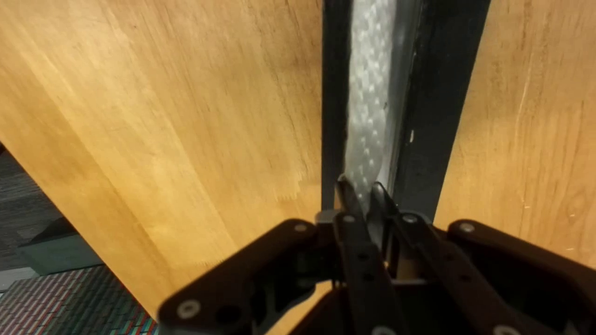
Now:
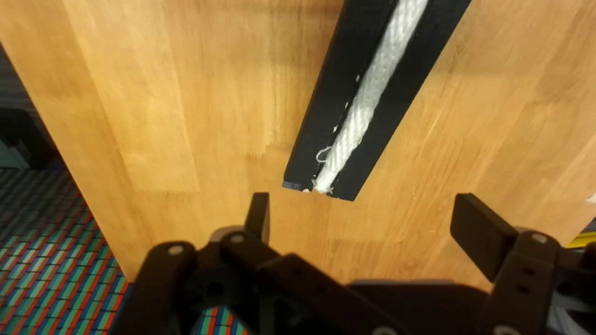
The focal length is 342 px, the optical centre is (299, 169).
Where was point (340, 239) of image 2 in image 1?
hidden
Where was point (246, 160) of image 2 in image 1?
[280, 205]
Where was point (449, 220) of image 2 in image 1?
[592, 230]
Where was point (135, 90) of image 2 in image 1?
[134, 152]
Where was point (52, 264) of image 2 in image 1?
out of view
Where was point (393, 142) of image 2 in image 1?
[468, 134]
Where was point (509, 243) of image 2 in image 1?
on the gripper
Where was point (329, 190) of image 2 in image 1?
hidden
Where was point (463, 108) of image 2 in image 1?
[565, 53]
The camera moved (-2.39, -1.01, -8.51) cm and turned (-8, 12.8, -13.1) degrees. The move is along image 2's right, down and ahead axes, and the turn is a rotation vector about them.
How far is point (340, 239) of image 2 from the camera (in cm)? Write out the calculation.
In image 1: hidden, so can't triangulate
Depth ≈ 44.6 cm
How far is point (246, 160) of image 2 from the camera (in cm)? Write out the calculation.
In image 1: (280, 205)
Lens distortion: small
Without the rotation = (280, 205) rotated by (8, -12.8, 13.1) degrees = (199, 143)
Parallax in x = 199 - 246 = -47 px
Pixels from centre = 199 - 299 = -100 px
Depth = (focal length * move right - pixels from centre * move ahead) / parallax = (342 * (-2.39) - (-100) * (-8.51)) / (-47) = (-817.38 - 851) / (-47) = -1668.38 / (-47) = 35.5 cm
